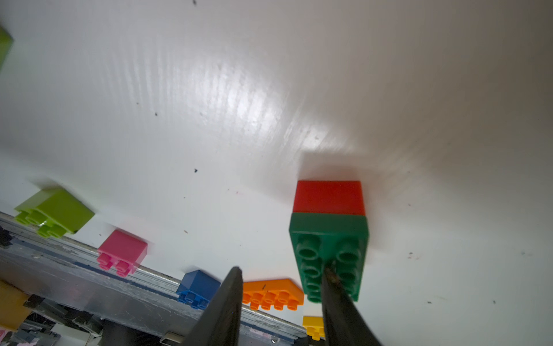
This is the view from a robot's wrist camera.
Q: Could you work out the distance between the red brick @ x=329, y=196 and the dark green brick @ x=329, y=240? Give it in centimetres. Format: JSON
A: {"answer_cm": 2.0}
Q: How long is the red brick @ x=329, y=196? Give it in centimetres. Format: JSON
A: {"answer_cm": 3.1}
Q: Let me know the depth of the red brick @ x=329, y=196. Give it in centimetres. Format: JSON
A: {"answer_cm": 9.2}
